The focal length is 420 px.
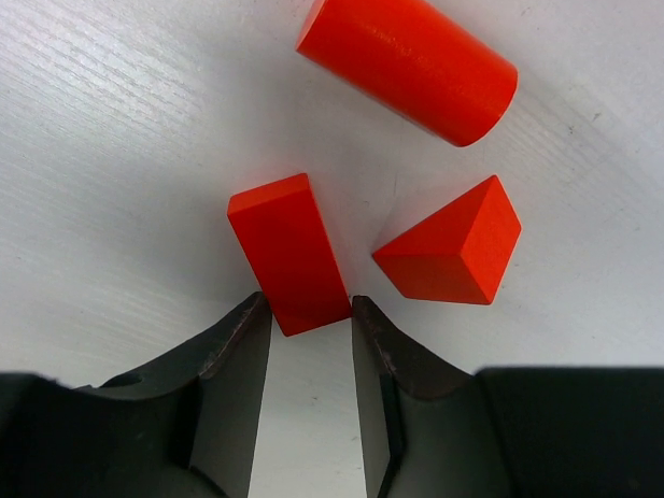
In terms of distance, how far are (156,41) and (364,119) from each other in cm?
5.8

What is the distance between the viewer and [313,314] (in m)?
0.139

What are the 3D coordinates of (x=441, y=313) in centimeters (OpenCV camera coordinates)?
(4.2, 2.5, 16.3)

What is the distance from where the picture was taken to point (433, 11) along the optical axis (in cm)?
9.5

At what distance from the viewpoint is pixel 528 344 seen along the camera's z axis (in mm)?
178

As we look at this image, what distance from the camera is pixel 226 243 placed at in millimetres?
135

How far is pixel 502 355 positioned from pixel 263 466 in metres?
0.122

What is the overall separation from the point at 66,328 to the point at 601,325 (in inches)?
8.28

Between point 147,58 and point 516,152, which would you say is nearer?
point 147,58

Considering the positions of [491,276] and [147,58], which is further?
[491,276]

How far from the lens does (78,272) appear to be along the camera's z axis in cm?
13.4

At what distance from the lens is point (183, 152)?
119mm

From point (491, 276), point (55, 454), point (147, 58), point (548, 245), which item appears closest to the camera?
point (55, 454)

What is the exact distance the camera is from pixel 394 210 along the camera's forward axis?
137 millimetres

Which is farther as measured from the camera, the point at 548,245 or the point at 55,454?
the point at 548,245

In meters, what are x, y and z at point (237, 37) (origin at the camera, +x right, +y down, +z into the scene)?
(-0.024, -0.054, 0.106)

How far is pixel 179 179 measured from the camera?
123 millimetres

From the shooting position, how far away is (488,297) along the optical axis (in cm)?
13.0

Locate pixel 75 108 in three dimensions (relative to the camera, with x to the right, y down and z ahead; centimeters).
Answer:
(-6.7, -3.7, 10.9)

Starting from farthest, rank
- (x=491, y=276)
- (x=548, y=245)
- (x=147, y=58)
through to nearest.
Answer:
(x=548, y=245), (x=491, y=276), (x=147, y=58)

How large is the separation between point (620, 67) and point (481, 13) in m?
0.047

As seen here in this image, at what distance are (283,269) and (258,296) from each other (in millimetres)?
17

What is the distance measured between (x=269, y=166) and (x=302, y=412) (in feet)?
0.367
